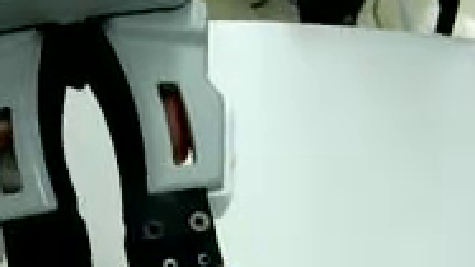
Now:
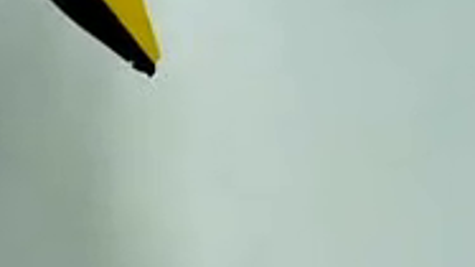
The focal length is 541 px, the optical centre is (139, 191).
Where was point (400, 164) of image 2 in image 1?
out of view
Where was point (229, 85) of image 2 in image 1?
[353, 245]
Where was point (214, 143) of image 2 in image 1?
out of view
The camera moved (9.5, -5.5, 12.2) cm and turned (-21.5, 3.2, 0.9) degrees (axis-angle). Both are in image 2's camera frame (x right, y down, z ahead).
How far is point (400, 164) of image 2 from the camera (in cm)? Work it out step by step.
In image 1: out of view, so can't triangulate
Depth ≈ 24.2 cm
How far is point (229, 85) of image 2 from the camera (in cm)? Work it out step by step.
In image 1: (353, 245)
Lens distortion: too large to triangulate
Depth ≈ 25.9 cm
